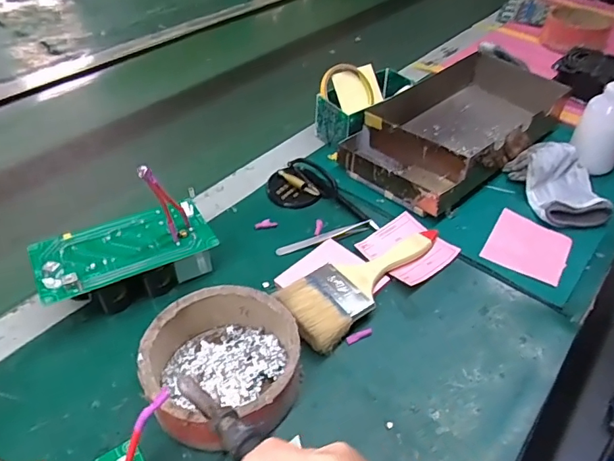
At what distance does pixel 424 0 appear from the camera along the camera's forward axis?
1.128 meters

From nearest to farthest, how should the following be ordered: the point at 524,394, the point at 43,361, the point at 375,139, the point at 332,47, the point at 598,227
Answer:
the point at 524,394
the point at 43,361
the point at 598,227
the point at 375,139
the point at 332,47

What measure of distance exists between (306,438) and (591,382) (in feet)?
3.726

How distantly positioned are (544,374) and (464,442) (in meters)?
0.098

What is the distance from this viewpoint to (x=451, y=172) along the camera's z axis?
56.2 centimetres

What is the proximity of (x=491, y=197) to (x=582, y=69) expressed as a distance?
349mm

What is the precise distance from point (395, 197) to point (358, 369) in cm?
23.4

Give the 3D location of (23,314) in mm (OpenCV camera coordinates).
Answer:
(-268, 80, 482)

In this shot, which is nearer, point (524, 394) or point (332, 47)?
point (524, 394)

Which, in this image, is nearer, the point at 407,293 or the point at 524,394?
the point at 524,394

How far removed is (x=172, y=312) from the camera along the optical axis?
1.362ft

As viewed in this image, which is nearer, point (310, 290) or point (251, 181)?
point (310, 290)

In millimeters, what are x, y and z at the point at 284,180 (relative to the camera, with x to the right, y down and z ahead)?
(-27, -62, 607)

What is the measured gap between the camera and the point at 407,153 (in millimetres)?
601

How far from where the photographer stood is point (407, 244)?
1.714ft

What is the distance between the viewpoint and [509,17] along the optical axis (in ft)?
3.277

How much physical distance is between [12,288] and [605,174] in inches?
27.93

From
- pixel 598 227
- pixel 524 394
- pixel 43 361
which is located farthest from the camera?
pixel 598 227

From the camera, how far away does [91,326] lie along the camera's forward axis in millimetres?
474

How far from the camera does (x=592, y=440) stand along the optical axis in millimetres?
1161

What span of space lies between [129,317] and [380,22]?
0.855 meters

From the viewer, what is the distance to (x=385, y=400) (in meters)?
0.409

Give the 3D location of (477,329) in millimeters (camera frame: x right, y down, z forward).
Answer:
(166, 97, 460)
